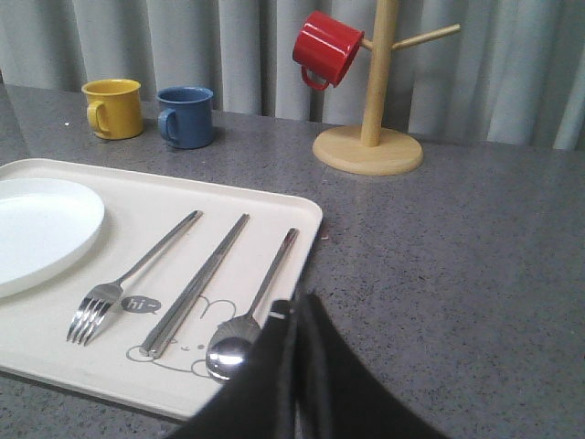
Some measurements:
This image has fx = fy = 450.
1. What's the camera depth reading for the point at <549, 80>?
1: 12 inches
2: 25 inches
3: 5 inches
2
2. Work out how far the point at <394, 380> is from the camera's viewpoint.
1: 7 inches
2: 12 inches
3: 20 inches
2
3. Would you say the point at <266, 347> sits under 2 inches away from the camera?
1: Yes
2: No
2
4. What's the 3D distance the point at <549, 80> to the point at <266, 347>?
1: 27 inches
2: 13 inches
1
5. Which would the camera see as farther away: the point at <288, 168> or the point at <405, 367>?
1: the point at <405, 367>
2: the point at <288, 168>
2
